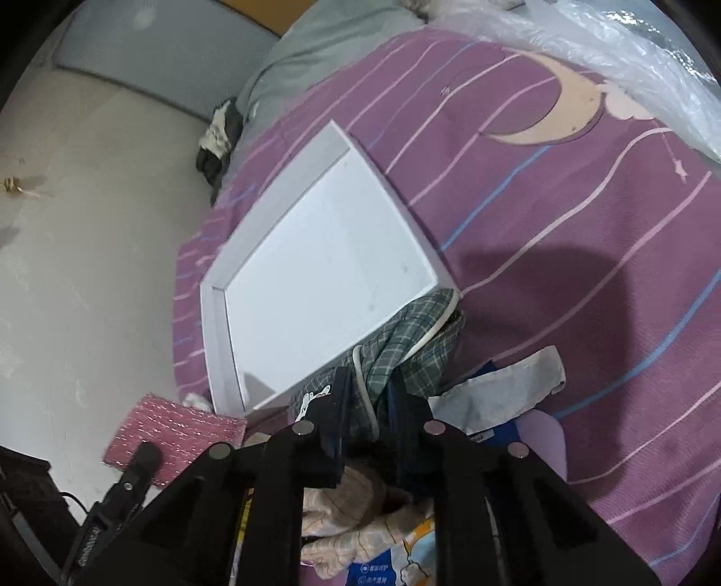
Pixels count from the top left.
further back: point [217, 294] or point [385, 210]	point [217, 294]
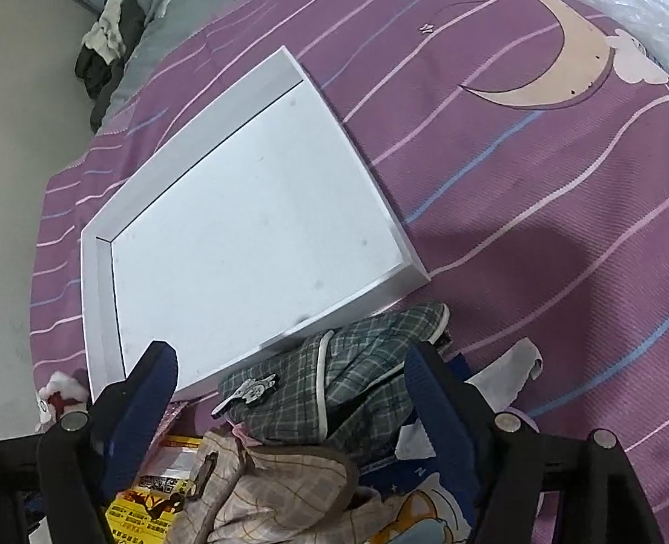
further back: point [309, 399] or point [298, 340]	point [298, 340]
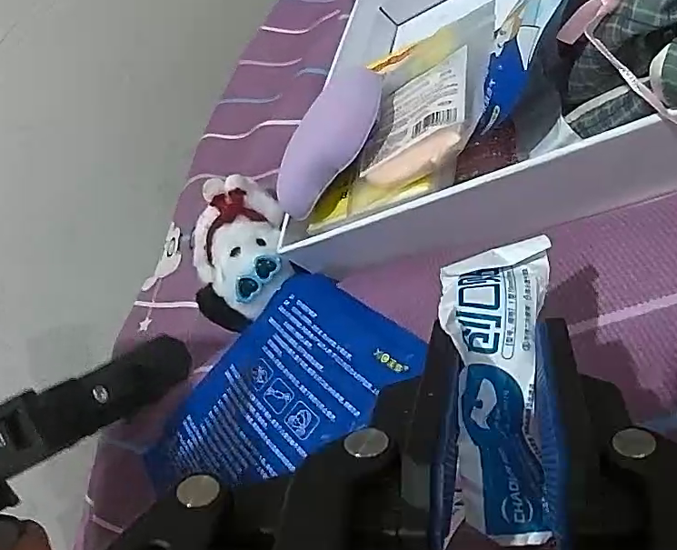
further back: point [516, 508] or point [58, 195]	point [58, 195]
